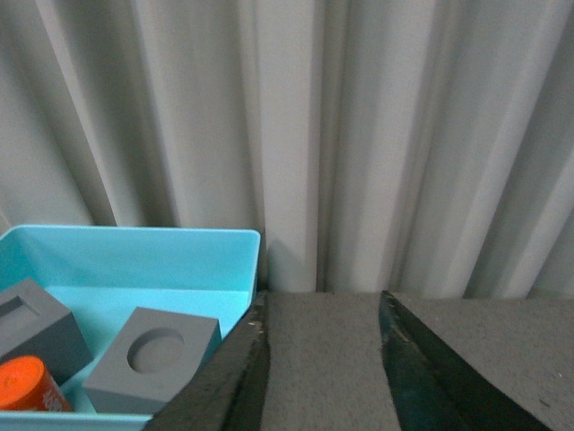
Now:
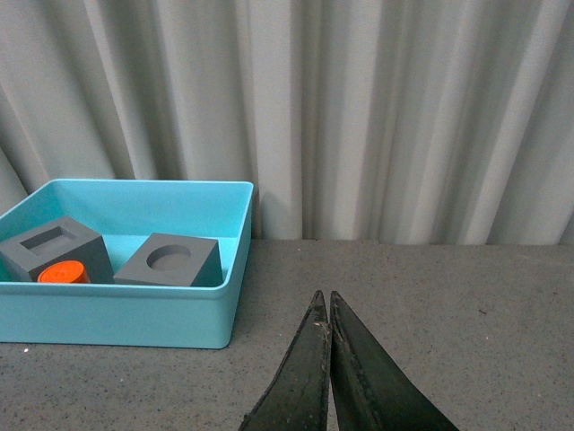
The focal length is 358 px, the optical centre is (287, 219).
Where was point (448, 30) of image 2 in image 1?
[512, 54]
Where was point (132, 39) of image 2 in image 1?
[107, 60]
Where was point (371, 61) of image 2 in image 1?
[413, 92]
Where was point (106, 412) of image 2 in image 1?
out of view
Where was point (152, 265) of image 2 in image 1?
[134, 359]
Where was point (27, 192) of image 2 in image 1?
out of view
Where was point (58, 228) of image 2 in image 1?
[17, 298]
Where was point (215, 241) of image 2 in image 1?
[216, 322]
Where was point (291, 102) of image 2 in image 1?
[310, 141]
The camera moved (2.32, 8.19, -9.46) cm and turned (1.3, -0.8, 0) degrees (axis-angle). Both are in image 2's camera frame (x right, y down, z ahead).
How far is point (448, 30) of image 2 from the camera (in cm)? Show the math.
Match in image 1: (512, 54)
Lens distortion: small
With the camera's turn undone = (512, 54) rotated by (-1.3, 0.8, 0) degrees = (517, 62)
Shift in x = 517 - 448 = 69 px
Pixels from centre = 517 - 287 = 230 px
Depth = (focal length * move right - pixels from centre * move ahead) / shift = (358 * 2.32 - 230 * (-9.46)) / 69 = (830.56 - (-2175.8)) / 69 = 3006.36 / 69 = 43.6 cm
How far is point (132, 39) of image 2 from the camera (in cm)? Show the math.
Match in image 1: (107, 60)
Lens distortion: small
With the camera's turn undone = (107, 60) rotated by (-1.3, 0.8, 0) degrees = (115, 71)
Shift in y = 71 - 39 = 32 px
Pixels from centre = 71 - 219 = -148 px
Depth = (focal length * move down - pixels from centre * move ahead) / shift = (358 * 8.19 - (-148) * (-9.46)) / 32 = (2932.02 - 1400.08) / 32 = 1531.94 / 32 = 47.9 cm
